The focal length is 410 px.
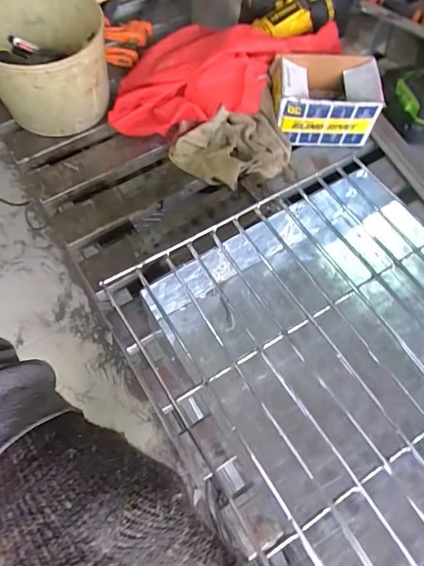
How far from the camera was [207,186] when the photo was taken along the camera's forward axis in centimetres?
55.2

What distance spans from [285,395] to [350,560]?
0.116 metres

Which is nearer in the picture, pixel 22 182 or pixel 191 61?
pixel 191 61

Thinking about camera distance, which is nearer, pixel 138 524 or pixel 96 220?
pixel 138 524

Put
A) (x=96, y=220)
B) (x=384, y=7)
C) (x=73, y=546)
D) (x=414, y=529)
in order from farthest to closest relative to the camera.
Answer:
(x=384, y=7), (x=96, y=220), (x=414, y=529), (x=73, y=546)

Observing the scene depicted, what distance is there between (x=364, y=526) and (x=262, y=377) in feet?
0.409

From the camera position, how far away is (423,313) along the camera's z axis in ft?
1.156

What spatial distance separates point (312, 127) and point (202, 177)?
6.24 inches

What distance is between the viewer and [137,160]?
550 millimetres

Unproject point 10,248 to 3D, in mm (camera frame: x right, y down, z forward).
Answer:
(-727, -123, 1462)

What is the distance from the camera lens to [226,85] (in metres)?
0.529

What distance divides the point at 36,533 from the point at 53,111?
49.0 cm

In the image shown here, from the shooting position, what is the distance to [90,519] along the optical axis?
159mm

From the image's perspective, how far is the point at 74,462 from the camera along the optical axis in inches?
6.76

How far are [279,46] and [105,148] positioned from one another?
0.871 ft

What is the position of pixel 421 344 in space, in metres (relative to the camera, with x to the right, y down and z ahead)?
(0.180, 0.052, 0.347)

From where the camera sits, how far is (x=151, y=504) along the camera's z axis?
6.57 inches

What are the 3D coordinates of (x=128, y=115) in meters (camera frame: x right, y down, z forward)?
(-0.112, -0.225, 0.543)

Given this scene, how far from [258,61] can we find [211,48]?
0.207 ft

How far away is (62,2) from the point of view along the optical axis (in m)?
0.522

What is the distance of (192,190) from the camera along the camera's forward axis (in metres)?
0.543

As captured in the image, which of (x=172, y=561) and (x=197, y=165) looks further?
(x=197, y=165)

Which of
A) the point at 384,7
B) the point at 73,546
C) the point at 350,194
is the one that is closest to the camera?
the point at 73,546
